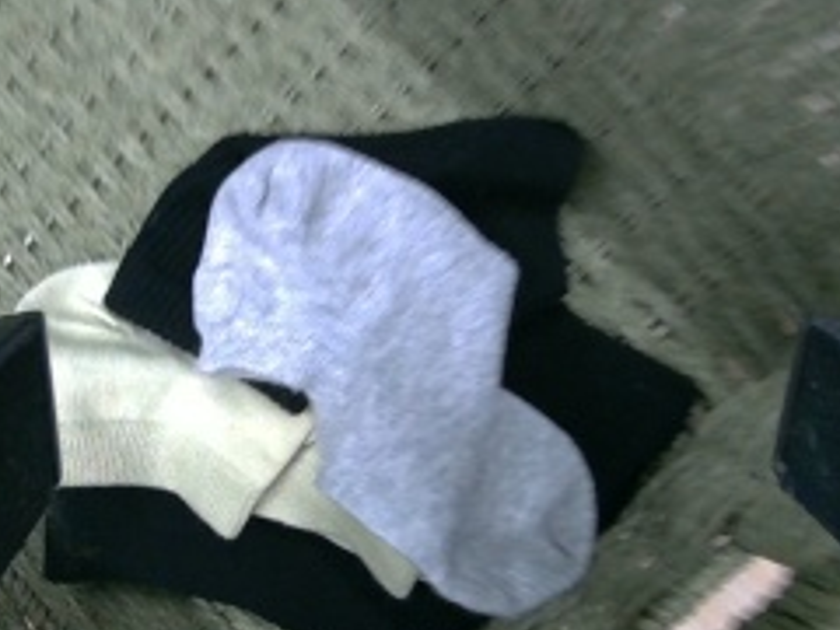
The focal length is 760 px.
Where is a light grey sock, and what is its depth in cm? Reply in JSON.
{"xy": [351, 281], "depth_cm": 19.1}
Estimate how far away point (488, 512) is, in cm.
18.4
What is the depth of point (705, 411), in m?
0.22
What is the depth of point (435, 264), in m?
0.19
